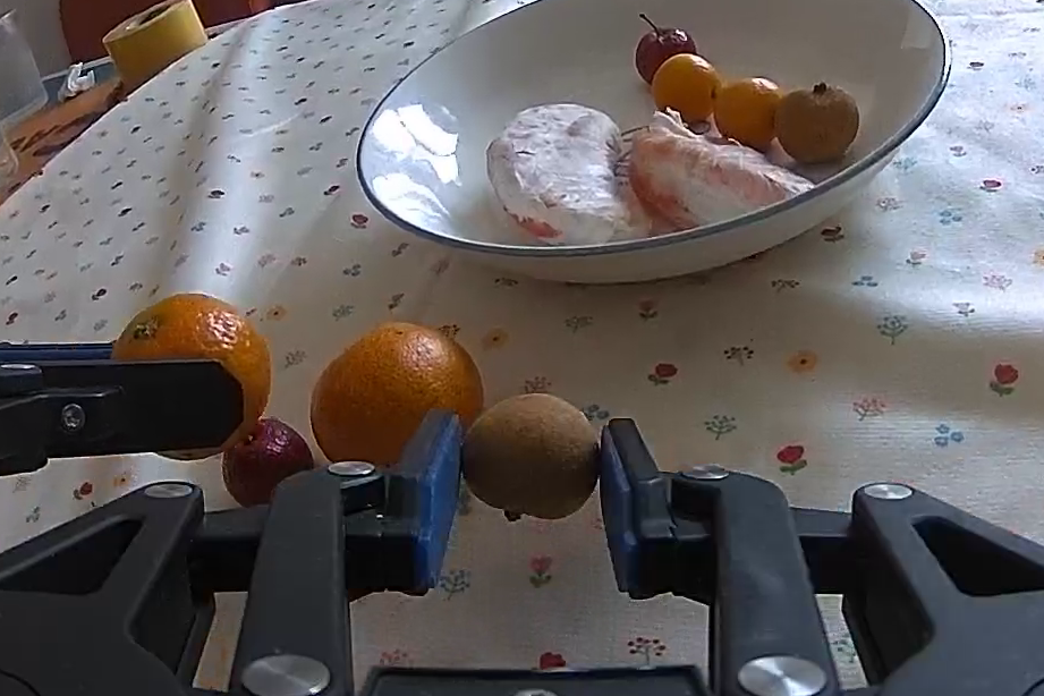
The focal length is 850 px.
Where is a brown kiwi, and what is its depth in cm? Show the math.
Location: (532, 452)
Edge pixels: (531, 393), (531, 516)
Apparent size = 516 - 393 = 123 px
True size: about 2.0 cm
Distance from the camera = focal length * true size / apparent size = 850 * 2.0 / 123 = 13.8 cm
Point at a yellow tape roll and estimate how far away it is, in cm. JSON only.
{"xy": [155, 39], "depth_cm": 58.1}
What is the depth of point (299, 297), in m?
0.289
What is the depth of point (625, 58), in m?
0.347
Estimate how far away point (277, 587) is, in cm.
6.9
